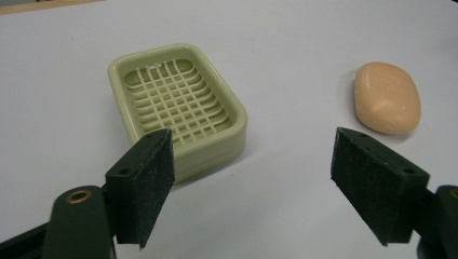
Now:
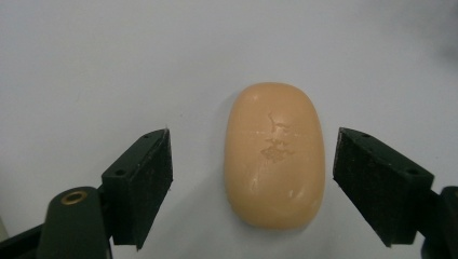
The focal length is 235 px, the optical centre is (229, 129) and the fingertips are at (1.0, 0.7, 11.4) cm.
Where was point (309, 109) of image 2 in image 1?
[409, 78]
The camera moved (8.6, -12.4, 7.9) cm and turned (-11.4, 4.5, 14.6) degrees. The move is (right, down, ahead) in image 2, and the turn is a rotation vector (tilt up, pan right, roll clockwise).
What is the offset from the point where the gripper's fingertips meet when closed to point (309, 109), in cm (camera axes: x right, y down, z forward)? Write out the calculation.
In image 1: (409, 78)
Lens distortion: small
Without the rotation = (409, 78) rotated by (11.4, -4.5, -14.6) degrees = (370, -13)
Parallax in y = -13 - 109 = -122 px
Pixels from centre = -13 - 129 = -142 px
Depth = (focal length × move down - pixels from centre × move ahead) / parallax = (235 × (-12.4) - (-142) × 7.9) / (-122) = (-2914 - (-1121.8)) / (-122) = -1792.2 / (-122) = 14.7 cm
Right of the camera = (x - centre x) × depth / focal length = (309 - 229) × 14.7 / 235 = 5.0 cm
Down from the camera = (y - centre y) × depth / focal length = (109 - 129) × 14.7 / 235 = -1.3 cm
From the fingertips = (right, down, depth) - fingertips = (5.0, -1.3, 14.7) - (1.0, 0.7, 11.4) = (4.0, -2.0, 3.3) cm
If I closed now, would that point be between the fingertips? no
